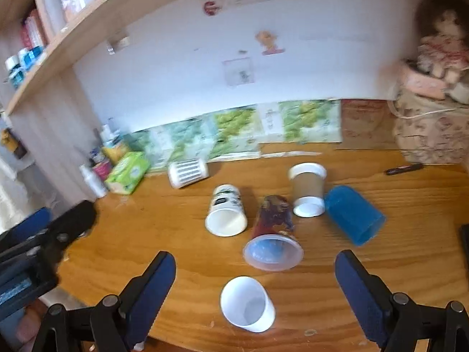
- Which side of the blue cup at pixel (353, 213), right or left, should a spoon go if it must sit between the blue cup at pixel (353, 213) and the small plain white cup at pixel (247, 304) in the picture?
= left
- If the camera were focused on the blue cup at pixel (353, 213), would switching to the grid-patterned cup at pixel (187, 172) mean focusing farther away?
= yes
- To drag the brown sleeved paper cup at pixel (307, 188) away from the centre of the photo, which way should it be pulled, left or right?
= right
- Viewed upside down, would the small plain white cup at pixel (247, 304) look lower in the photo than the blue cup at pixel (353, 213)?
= no
